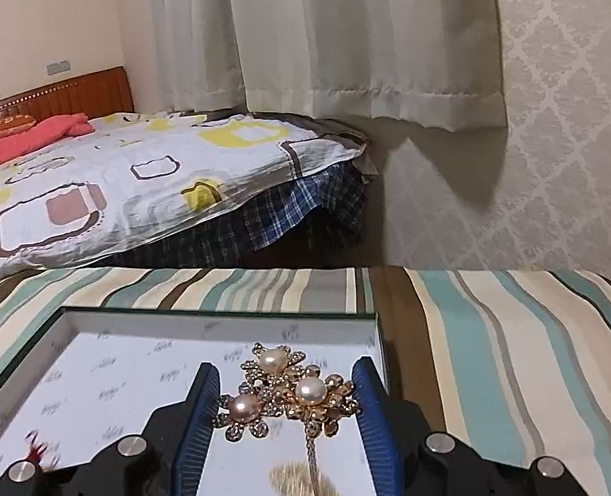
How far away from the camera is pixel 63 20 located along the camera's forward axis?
1.932 m

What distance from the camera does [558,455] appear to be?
0.203m

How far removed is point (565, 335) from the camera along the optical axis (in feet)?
1.009

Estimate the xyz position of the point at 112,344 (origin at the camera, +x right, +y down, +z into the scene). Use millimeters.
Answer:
(-193, 95, 342)

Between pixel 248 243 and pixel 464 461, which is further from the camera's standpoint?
pixel 248 243

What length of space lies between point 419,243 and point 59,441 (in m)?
0.915

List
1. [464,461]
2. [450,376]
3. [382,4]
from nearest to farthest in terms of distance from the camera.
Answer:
1. [464,461]
2. [450,376]
3. [382,4]

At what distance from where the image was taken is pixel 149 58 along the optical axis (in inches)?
80.43

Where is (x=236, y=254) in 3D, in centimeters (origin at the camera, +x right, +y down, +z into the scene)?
(-15.9, 1.4, 86.9)

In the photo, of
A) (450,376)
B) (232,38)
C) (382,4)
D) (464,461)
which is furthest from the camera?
(232,38)

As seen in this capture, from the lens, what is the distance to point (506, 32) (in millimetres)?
595

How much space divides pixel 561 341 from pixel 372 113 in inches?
28.45

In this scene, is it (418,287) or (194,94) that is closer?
(418,287)

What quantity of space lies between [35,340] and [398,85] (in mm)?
822

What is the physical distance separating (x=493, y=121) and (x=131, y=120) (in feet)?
6.519

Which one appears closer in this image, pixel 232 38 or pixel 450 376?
pixel 450 376

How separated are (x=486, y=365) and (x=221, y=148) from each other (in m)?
0.801

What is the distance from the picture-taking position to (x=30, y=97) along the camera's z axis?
75.99 inches

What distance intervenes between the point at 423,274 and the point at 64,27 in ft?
9.318

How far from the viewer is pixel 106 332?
356 mm

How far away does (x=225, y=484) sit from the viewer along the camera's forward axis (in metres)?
0.213

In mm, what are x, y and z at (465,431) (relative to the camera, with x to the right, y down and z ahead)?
(118, 130, 237)

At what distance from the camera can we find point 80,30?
2.051 metres
